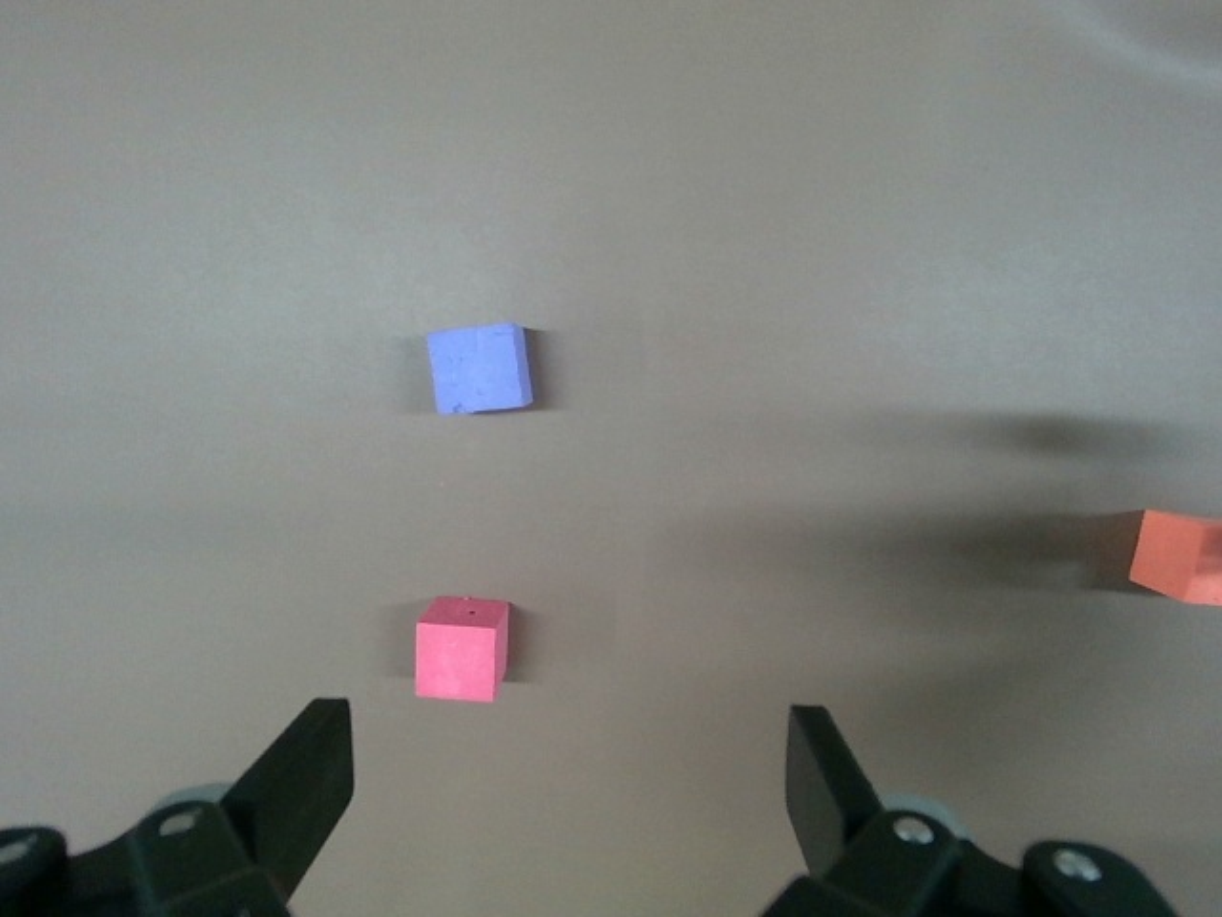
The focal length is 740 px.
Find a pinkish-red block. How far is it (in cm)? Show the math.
Pixel: (461, 631)
Opposite edges: (459, 700), (463, 599)
Size in the image = √((463 - 459)² + (700 - 599)²) = 101 px
Physical size ≈ 7.7 cm
Depth = focal length · physical size / size in the image = 740 · 7.7 / 101 = 56.4 cm
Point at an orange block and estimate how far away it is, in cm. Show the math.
Pixel: (1177, 558)
Opposite edges: (1173, 596), (1186, 517)
Size in the image = √((1186 - 1173)² + (596 - 517)²) = 80 px
Physical size ≈ 6.0 cm
Depth = focal length · physical size / size in the image = 740 · 6.0 / 80 = 55.5 cm
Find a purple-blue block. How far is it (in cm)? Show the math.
Pixel: (482, 371)
Opposite edges: (432, 375), (528, 363)
Size in the image = √((528 - 432)² + (375 - 363)²) = 97 px
Physical size ≈ 6.9 cm
Depth = focal length · physical size / size in the image = 740 · 6.9 / 97 = 52.6 cm
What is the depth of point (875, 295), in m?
0.565
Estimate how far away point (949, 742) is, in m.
0.616
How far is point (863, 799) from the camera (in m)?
0.117
